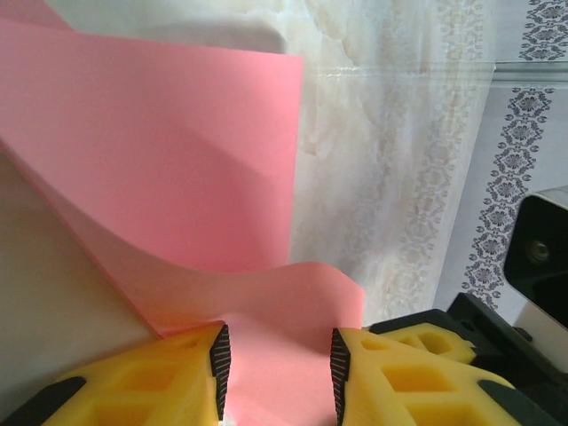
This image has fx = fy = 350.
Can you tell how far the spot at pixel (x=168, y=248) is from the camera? 8.2 centimetres
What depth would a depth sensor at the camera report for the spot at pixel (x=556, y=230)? 11.9 centimetres
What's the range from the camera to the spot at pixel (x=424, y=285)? 48.4 centimetres
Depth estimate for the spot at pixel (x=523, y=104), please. 70.2 centimetres
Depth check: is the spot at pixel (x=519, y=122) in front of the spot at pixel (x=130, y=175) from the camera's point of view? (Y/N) N
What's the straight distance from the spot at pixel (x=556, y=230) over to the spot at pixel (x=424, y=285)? 39.2 centimetres
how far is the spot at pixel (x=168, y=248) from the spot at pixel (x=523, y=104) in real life 84.5 centimetres
